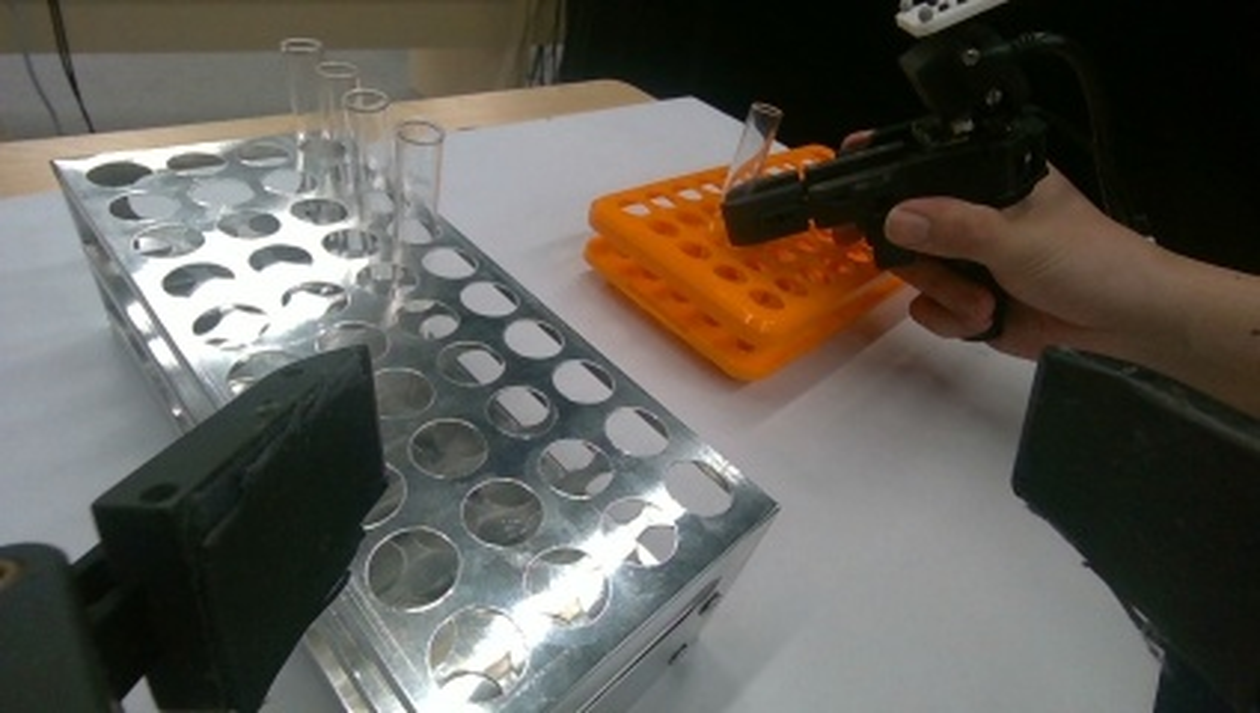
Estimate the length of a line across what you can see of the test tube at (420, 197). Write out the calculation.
Real span: about 4.4 cm
Opposite edges: (420, 120), (420, 242)
Span in the image = 242 - 120 = 122 px
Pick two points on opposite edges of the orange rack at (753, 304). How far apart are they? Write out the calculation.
Real span: about 13.2 cm
Opposite edges: (637, 188), (832, 334)
Span in the image = sqrt((832 - 637)^2 + (334 - 188)^2) = 244 px
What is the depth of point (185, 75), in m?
1.950
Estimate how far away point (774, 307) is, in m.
0.308
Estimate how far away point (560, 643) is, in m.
0.132
